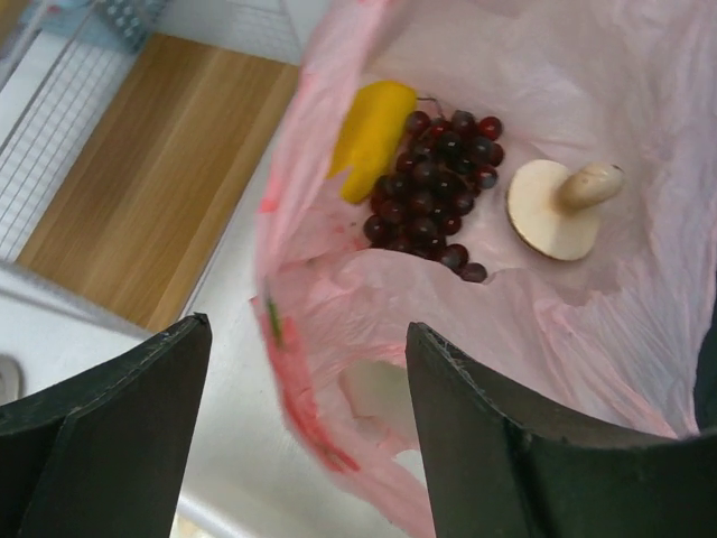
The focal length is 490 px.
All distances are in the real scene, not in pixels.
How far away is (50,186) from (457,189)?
0.401 metres

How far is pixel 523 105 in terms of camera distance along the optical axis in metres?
0.374

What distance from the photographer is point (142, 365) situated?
0.098m

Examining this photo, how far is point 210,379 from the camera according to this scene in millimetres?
404

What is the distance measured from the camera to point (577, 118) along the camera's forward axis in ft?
1.201

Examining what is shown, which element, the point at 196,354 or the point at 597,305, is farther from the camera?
the point at 597,305

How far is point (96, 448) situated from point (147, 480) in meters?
0.026

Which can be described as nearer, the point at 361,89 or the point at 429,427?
the point at 429,427

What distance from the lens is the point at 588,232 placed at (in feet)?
1.207

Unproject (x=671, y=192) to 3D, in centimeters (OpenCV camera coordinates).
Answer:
(15.2, -3.7, 24.6)

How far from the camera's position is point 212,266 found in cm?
43.5

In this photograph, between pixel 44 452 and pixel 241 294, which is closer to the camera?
pixel 44 452

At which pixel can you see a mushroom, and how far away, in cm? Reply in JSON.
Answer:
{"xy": [558, 202], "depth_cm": 36.2}

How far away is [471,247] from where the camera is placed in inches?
15.95

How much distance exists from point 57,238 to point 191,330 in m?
0.416

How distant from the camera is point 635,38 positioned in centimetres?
29.9

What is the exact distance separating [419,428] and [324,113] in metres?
0.117

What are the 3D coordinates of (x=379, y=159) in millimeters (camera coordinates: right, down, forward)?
(16, -87, 392)
